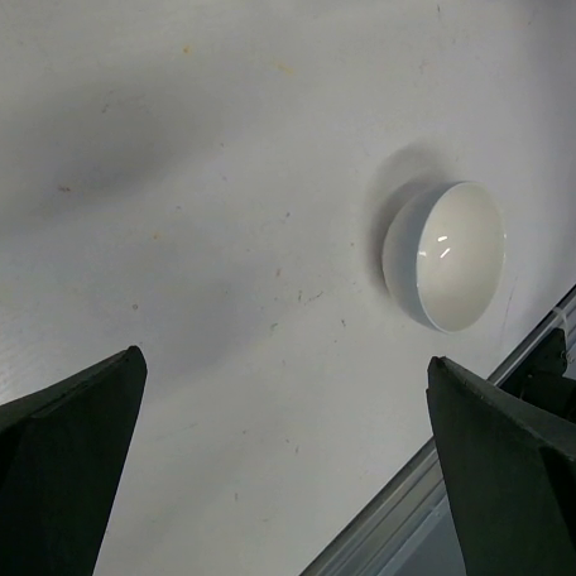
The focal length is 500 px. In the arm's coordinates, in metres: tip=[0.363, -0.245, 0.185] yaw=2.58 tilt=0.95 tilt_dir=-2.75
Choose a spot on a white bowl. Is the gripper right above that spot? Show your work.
White bowl: at (445, 243)
Spot straight below the gripper: (107, 300)
Gap right in the picture ≈ 0.278 m
Gap up in the picture ≈ 0.030 m
Picture right, in the arm's axes = (cos(yaw), sin(yaw)) = (cos(2.58), sin(2.58)) = (-0.846, 0.533)
Picture up, in the arm's axes = (-sin(yaw), cos(yaw)) = (-0.533, -0.846)
Move = gap right × picture right + gap up × picture up = 0.278 × (-0.846, 0.533) + 0.030 × (-0.533, -0.846) = (-0.251, 0.123) m
New position = tip + move = (0.363, -0.245) + (-0.251, 0.123) = (0.112, -0.122) m
Length of the move = √((-0.251)² + 0.123²) = 0.280 m
Lined up (within 0.02 m)? 0.280 ≥ 0.02, so no
